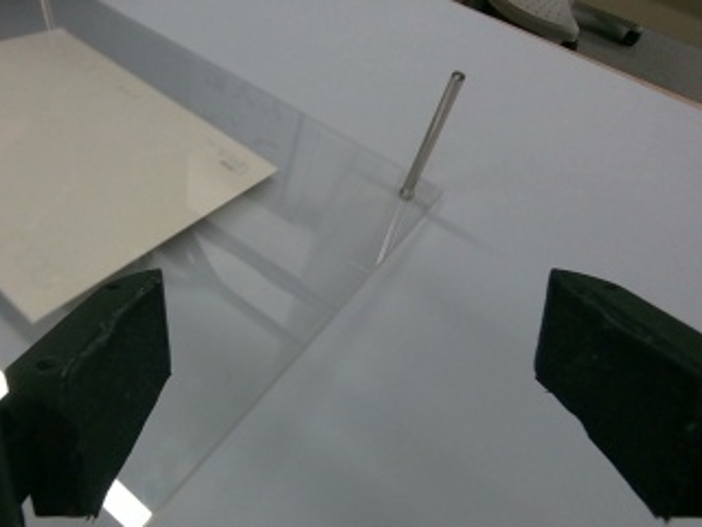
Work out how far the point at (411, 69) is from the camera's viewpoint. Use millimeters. ~334 millimeters
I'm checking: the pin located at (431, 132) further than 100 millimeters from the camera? yes
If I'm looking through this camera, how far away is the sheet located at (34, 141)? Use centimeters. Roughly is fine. ~23 centimeters
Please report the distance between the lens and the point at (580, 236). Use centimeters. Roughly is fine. ~26 centimeters
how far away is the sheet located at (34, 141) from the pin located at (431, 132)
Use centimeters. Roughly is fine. ~20 centimeters
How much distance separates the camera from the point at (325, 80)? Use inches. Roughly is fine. ~12 inches
